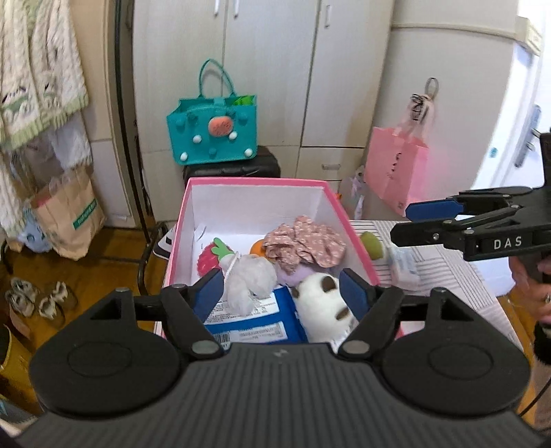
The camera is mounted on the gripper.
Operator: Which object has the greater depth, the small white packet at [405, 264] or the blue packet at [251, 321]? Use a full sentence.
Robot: Of the pair the small white packet at [405, 264] and the blue packet at [251, 321], the one farther out is the small white packet.
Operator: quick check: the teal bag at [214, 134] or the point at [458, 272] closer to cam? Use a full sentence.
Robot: Of the teal bag at [214, 134] and the point at [458, 272], the one in front from the camera's view is the point at [458, 272].
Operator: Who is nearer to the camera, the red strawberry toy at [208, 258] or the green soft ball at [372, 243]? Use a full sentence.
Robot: In the depth comparison of the red strawberry toy at [208, 258] and the green soft ball at [372, 243], the closer one is the red strawberry toy.
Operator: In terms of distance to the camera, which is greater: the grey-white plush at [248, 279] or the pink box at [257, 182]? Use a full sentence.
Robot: Comparing the pink box at [257, 182] and the grey-white plush at [248, 279], the more distant object is the pink box.
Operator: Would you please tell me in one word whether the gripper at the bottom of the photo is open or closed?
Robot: Open
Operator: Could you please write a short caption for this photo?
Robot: A black gripper reaches towards an open container filled with assorted items.
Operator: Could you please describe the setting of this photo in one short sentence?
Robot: It is an indoor room with white cabinets and patterned curtains.
